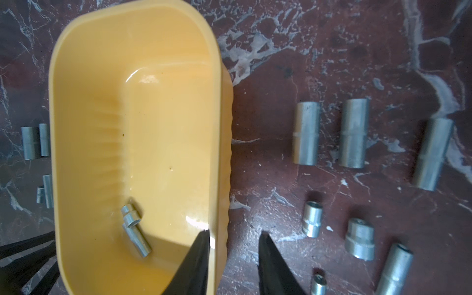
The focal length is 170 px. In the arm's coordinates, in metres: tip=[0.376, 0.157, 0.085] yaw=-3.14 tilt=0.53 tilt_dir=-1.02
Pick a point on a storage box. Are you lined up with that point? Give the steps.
Storage box: pixel (84, 127)
Where the gripper would land: (255, 199)
Gap right in the picture ≈ -0.168 m
Gap up in the picture ≈ 0.065 m
Picture right, in the arm's axes = (cos(yaw), sin(yaw)) = (cos(-3.14), sin(-3.14)) = (-1.000, -0.002)
Picture up, in the arm's axes = (-sin(yaw), cos(yaw)) = (0.002, -1.000)
Move = gap right * picture right + gap up * picture up = -0.168 * (-1.000, -0.002) + 0.065 * (0.002, -1.000) = (0.168, -0.065) m
New position = tip + move = (0.376, 0.157) + (0.168, -0.065) = (0.544, 0.092) m
Distance to move = sqrt(0.168^2 + (-0.065)^2) = 0.180 m
Lined up (within 0.02 m)? 0.180 >= 0.02, so no
